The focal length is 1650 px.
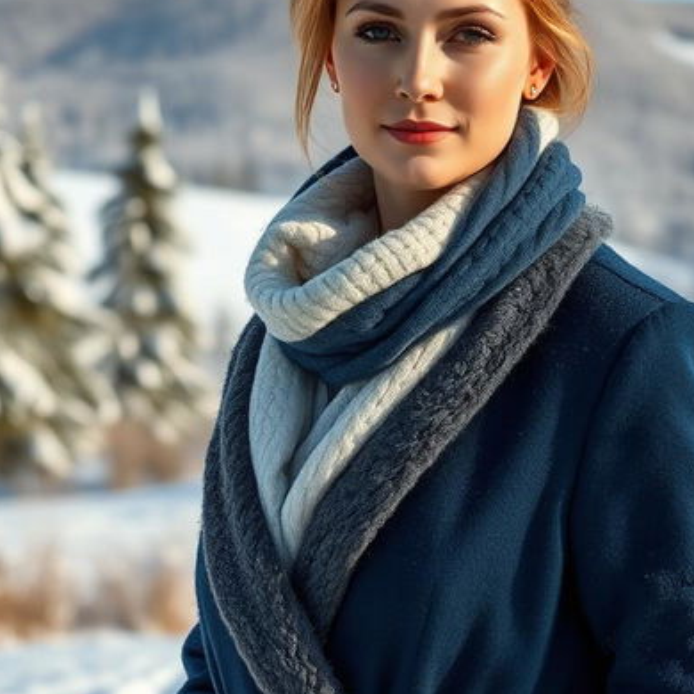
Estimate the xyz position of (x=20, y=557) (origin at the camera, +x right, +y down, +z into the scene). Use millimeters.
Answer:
(-2788, 1800, 14119)

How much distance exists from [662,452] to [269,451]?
0.49 m

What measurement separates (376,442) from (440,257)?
0.73 feet

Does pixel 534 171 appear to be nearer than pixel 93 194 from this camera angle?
Yes

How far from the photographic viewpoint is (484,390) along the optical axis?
72.5 inches

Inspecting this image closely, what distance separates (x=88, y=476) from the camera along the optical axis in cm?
2965

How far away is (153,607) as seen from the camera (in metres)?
11.3

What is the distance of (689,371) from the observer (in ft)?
5.91

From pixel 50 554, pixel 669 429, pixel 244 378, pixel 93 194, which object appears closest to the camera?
pixel 669 429

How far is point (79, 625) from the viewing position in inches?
446

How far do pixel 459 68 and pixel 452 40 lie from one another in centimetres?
4

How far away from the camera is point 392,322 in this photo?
1878 millimetres

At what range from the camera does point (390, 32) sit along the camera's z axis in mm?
1966

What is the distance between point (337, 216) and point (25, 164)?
82.6 feet

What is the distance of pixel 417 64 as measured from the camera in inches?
75.9

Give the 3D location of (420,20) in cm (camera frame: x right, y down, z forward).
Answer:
(9, -39, 194)

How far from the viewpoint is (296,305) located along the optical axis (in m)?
1.93

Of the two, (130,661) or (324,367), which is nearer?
(324,367)

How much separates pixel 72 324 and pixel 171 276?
4748 mm

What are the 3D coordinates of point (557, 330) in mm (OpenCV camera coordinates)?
(241, -19, 1877)

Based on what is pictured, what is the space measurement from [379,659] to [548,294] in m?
0.45

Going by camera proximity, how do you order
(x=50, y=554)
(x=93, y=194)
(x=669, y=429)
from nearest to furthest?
(x=669, y=429) → (x=50, y=554) → (x=93, y=194)

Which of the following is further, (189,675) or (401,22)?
(189,675)
